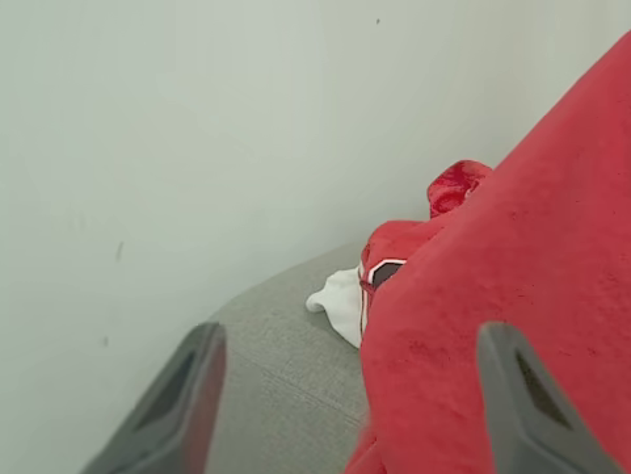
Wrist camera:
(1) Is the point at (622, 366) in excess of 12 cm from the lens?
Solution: yes
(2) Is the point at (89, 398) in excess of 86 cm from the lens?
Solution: no
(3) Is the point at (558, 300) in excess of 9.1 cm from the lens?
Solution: yes
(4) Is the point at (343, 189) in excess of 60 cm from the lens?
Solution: yes
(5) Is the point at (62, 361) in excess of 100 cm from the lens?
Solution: no
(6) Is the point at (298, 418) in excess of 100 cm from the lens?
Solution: no
